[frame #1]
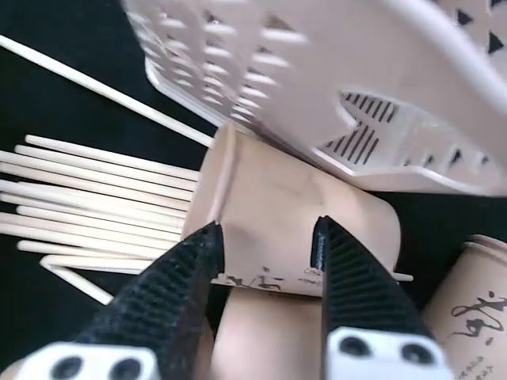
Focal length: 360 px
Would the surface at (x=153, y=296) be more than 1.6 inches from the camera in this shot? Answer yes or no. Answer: yes
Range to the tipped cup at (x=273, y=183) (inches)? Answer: ~5.8 inches
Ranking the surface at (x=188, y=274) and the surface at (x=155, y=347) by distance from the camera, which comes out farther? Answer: the surface at (x=188, y=274)
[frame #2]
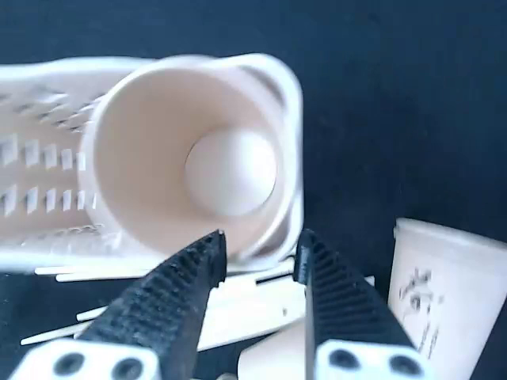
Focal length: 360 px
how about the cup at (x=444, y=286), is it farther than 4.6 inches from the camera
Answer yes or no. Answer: yes
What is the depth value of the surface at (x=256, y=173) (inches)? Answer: ~10.2 inches
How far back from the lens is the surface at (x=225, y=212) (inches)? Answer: ~10.3 inches
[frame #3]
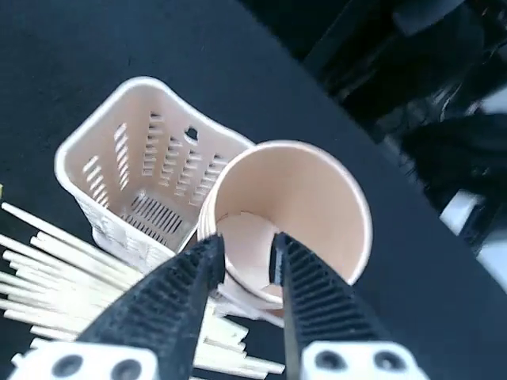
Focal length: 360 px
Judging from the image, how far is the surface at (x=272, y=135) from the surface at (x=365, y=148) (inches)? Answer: ~4.5 inches
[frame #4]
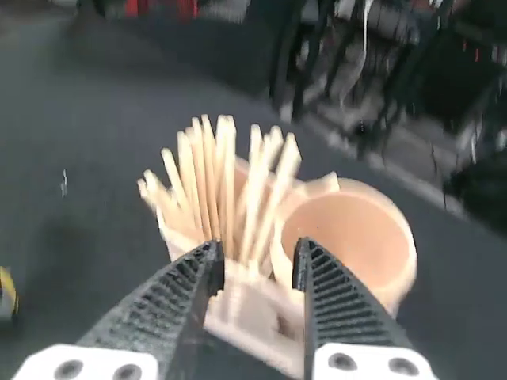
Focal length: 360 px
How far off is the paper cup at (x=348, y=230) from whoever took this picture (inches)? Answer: ~9.4 inches
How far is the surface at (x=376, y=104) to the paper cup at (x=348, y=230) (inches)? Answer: ~63.1 inches
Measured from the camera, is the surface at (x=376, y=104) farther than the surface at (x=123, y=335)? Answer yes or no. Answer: yes
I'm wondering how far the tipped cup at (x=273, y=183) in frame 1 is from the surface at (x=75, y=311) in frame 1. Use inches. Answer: ~5.3 inches
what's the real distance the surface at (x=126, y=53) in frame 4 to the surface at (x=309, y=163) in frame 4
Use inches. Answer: ~12.6 inches
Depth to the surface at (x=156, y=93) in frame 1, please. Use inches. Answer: ~7.9 inches
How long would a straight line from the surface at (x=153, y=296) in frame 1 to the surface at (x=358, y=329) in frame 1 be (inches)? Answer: ~2.0 inches
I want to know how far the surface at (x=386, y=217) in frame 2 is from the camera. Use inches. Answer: ~10.5 inches
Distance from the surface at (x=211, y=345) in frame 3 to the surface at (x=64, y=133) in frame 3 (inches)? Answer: ~8.9 inches
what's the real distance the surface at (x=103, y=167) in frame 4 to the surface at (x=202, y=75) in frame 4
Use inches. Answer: ~7.8 inches
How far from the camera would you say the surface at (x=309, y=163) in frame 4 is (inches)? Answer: ~17.6 inches
